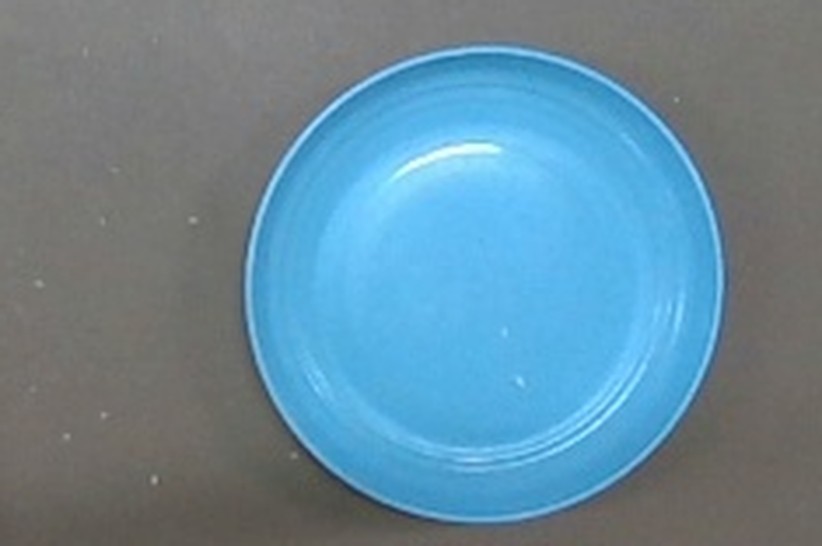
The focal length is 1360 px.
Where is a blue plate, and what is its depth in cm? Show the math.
Pixel: (487, 253)
Edge pixels: (246, 283), (722, 283)
Span in pixels = 722 - 246 = 476 px
Physical span ≈ 19.8 cm
Depth = focal length * physical span / span in pixels = 1360 * 19.8 / 476 = 56.6 cm
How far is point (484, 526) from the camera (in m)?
0.599
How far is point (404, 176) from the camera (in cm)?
57.4
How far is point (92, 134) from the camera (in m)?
0.584
